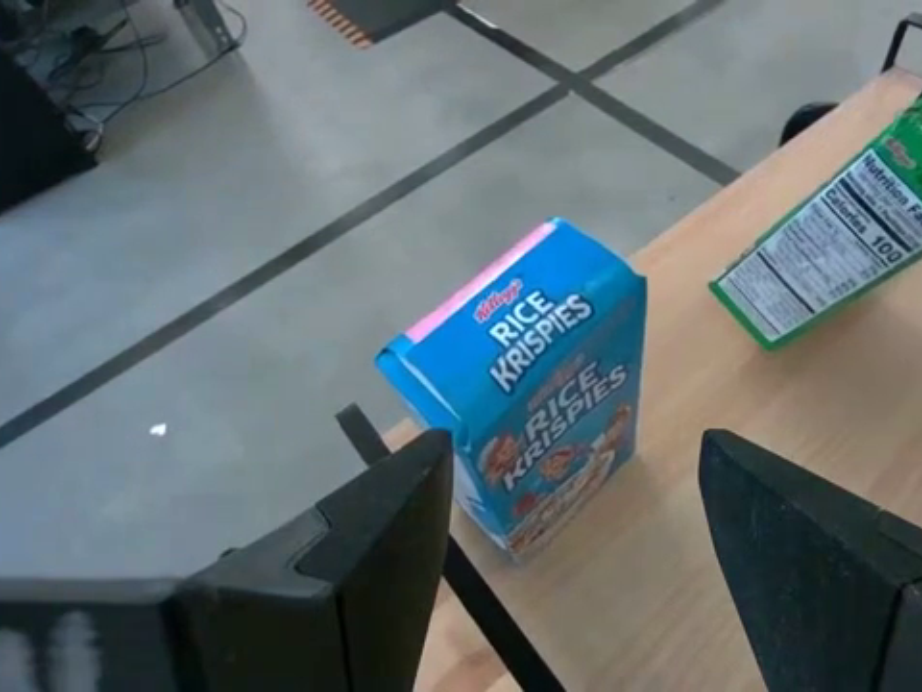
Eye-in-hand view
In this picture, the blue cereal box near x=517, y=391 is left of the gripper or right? left
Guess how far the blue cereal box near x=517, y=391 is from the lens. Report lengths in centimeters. 16.6
